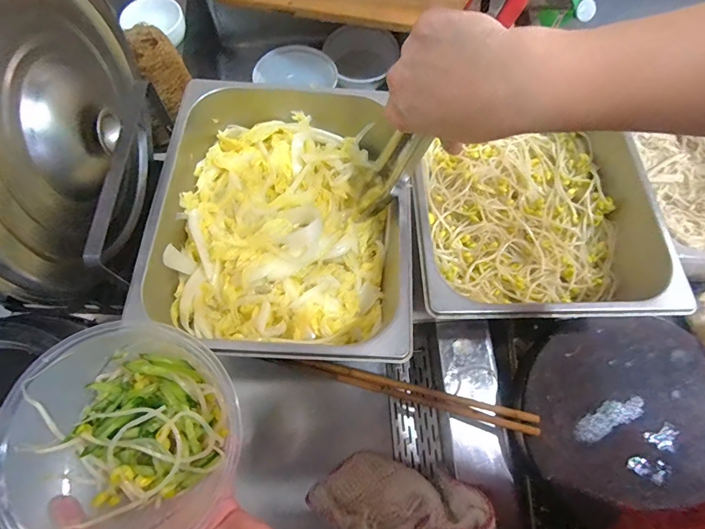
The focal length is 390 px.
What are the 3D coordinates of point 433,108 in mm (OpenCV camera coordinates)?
(54, -104, 264)

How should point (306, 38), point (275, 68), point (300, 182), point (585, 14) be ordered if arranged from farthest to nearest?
point (585, 14), point (306, 38), point (275, 68), point (300, 182)

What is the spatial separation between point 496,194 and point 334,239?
0.225 m

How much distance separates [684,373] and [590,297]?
129mm

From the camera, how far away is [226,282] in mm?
433

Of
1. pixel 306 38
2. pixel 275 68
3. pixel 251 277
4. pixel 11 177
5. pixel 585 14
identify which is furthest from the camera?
pixel 585 14

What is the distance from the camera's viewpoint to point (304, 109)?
1.686ft

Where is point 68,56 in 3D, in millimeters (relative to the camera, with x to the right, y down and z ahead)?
(-255, -187, 352)

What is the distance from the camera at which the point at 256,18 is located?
0.892 meters

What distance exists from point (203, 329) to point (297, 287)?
4.39 inches

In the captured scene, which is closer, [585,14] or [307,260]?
[307,260]

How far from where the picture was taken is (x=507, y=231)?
0.494 meters

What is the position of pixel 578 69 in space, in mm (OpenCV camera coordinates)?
(119, -103, 207)

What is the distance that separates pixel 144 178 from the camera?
1.568 feet

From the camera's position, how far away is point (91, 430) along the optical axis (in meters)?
0.279

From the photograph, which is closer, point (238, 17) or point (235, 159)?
point (235, 159)

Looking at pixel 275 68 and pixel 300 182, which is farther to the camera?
pixel 275 68

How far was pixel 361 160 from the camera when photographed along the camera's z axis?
533 millimetres

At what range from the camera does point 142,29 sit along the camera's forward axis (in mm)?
499

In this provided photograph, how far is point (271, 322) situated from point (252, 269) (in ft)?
0.208

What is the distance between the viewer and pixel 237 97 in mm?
488

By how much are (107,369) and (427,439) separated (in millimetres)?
365

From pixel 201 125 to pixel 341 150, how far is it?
7.07 inches
